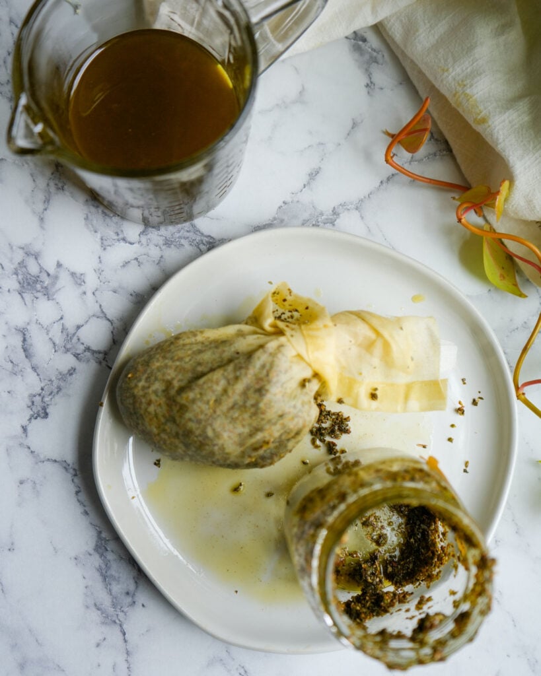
How distant is the golden oil in measuring cup near <149, 101> from the glass jar near <388, 556>? A rough figure will do.
Roughly 9 inches in a straight line.
Need depth of the measuring cup spout near <27, 130> from the camera. A rough figure will do.
It's 17 inches away.
What's the distance from my viewpoint to the glass jar near <388, 556>? A rough figure will do.
Close to 20 inches.
Where along the depth axis is the surface at <215, 496>, counting from the camera? A rough figure will do.
It's roughly 20 inches from the lens.
Please tell me the depth of the green leaf near <500, 267> as seen from the camera. A rough figure will do.
Somewhere near 21 inches.
Camera-to-surface at <21, 103> range? A rough figure will do.
It's about 17 inches away.
